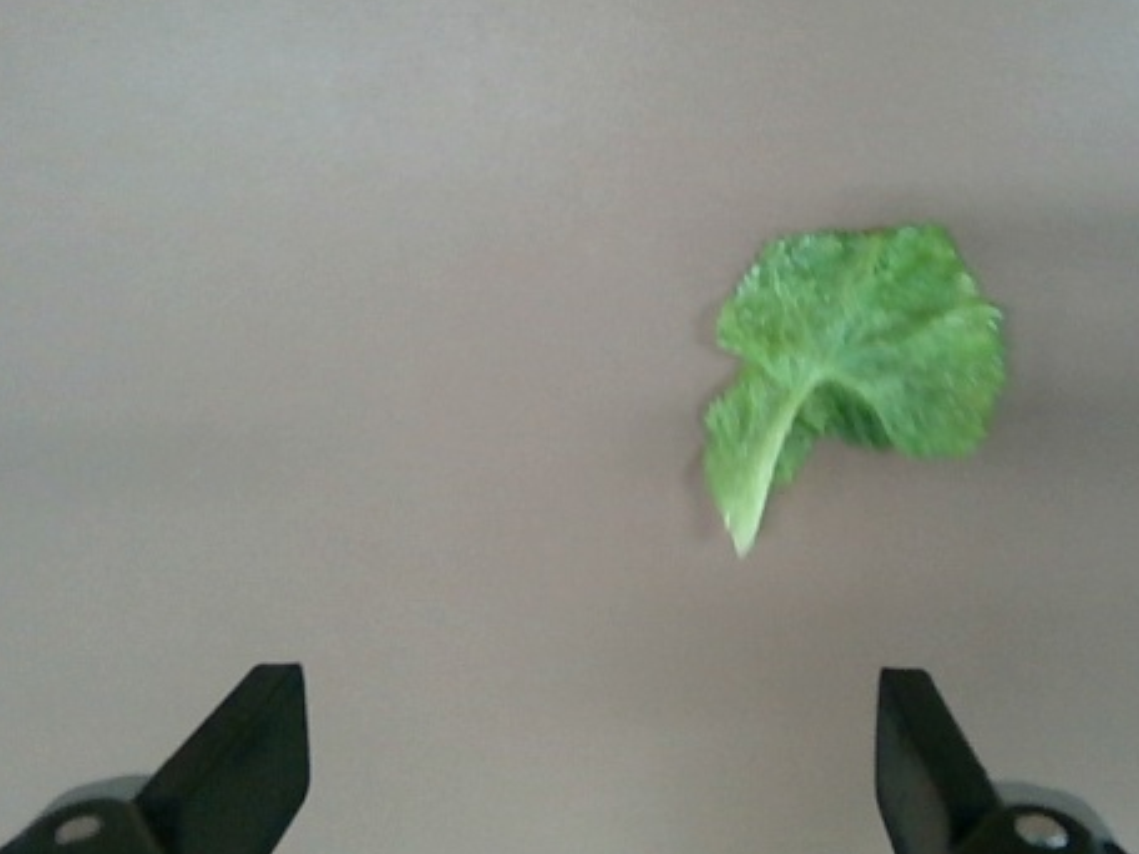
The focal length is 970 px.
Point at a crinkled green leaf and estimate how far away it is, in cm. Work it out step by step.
Pixel: (857, 360)
Edges: (704, 422), (982, 297)
Apparent size = √((982 − 704)² + (422 − 297)²) = 305 px
Real size ≈ 14.1 cm
Depth = focal length × real size / apparent size = 970 × 14.1 / 305 = 44.8 cm
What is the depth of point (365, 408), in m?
0.48
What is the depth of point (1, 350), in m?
0.47
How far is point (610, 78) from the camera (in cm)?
43.9
